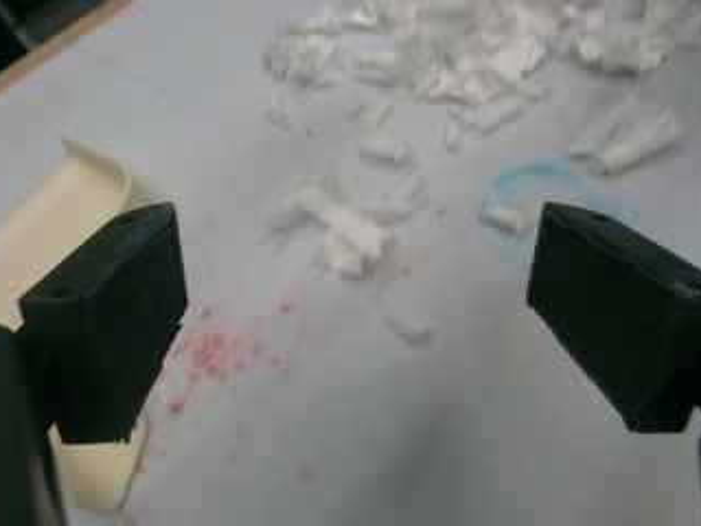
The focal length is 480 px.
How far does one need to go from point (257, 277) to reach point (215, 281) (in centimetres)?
1.8

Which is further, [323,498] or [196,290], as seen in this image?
[196,290]

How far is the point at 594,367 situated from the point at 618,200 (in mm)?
105

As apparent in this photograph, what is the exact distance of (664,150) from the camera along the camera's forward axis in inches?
6.95

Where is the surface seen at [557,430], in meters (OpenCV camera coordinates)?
(0.057, 0.046, 0.132)

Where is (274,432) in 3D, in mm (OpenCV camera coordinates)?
(-24, 54, 149)

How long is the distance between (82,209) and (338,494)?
190 mm

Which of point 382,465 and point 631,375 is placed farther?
point 382,465

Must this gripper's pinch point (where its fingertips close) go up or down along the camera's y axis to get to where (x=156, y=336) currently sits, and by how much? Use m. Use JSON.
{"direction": "down", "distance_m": 0.019}

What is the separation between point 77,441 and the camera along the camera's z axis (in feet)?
0.25

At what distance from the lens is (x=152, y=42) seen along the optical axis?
0.34m

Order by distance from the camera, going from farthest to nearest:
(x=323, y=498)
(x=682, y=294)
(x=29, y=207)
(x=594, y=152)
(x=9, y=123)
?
(x=9, y=123) > (x=29, y=207) > (x=594, y=152) > (x=323, y=498) > (x=682, y=294)

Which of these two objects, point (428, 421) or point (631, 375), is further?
point (428, 421)

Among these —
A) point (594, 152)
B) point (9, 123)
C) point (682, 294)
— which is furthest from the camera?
point (9, 123)

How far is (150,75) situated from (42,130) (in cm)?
7.8

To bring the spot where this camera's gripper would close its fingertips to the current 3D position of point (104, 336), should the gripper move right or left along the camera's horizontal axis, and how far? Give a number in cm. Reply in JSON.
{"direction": "left", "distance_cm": 3.8}

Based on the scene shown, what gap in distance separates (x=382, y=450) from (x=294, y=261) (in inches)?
3.14

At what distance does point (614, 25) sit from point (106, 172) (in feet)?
0.82

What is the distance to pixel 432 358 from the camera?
15.2 centimetres

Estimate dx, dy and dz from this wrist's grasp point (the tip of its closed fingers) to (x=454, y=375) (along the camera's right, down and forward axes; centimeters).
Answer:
(3.1, 3.9, 3.9)

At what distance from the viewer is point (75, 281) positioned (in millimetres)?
72

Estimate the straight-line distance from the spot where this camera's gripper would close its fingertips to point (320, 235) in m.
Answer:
0.08

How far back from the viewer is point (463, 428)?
0.450 feet

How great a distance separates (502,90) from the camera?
0.21 m

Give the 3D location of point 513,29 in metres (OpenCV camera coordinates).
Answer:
(0.079, -0.114, 0.233)

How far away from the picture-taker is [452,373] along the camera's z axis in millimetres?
147

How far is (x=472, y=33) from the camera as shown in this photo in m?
0.24
